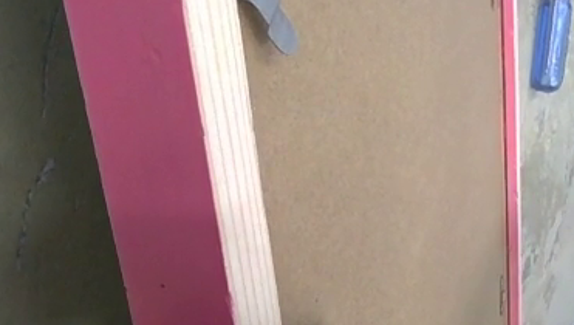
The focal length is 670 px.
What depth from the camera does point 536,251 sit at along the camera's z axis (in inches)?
19.24

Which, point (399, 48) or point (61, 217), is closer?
point (61, 217)

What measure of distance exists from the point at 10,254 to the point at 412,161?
0.125m

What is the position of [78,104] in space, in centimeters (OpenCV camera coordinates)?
(-5.6, -1.5, 18.2)

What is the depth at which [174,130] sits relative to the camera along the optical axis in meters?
0.092

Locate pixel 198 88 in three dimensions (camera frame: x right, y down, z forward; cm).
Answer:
(-1.2, -1.0, 9.0)

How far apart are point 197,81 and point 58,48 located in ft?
0.330

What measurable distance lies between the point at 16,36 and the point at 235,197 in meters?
0.100

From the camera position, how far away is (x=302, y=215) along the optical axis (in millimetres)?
151

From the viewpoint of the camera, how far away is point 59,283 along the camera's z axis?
0.583 feet

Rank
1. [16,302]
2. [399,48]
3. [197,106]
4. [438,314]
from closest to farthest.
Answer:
[197,106]
[16,302]
[399,48]
[438,314]

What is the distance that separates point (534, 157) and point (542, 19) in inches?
3.68

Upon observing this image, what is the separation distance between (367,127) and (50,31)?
0.087 metres

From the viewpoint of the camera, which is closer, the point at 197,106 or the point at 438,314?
the point at 197,106

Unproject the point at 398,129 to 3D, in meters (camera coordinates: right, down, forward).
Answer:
(0.035, -0.010, 0.209)

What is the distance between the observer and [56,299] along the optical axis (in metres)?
0.177

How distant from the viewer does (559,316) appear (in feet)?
1.809

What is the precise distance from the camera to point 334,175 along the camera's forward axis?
0.547ft

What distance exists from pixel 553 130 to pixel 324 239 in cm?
39.1

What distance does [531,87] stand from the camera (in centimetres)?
45.9

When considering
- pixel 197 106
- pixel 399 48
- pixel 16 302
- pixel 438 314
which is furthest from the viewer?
pixel 438 314

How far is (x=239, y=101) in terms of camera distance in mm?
98
